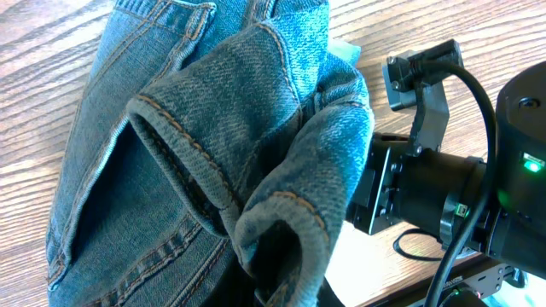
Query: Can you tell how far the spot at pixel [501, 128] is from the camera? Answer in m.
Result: approximately 0.116 m
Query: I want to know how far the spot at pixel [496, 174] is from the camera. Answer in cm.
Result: approximately 14.5 cm
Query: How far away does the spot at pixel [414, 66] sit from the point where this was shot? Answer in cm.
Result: approximately 18.6 cm
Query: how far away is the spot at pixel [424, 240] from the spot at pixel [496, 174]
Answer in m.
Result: approximately 0.309 m
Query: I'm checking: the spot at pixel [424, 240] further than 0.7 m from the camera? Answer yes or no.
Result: no
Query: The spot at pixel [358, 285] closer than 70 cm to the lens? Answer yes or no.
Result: yes
